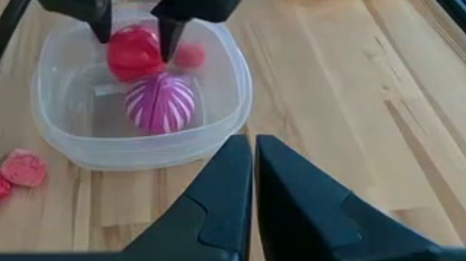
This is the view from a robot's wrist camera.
1. With the gripper opened to 2 cm, will the fruit at column 23, row 171 fit between the fingers? (Y/N)
N.
2. Say the depth of the purple-and-white striped toy at column 160, row 96. Answer in cm.
39.1 cm.
3. How distant is the red tomato-like toy at column 134, row 48 from the purple-and-white striped toy at column 160, row 96? Answer in cm.
4.7 cm.
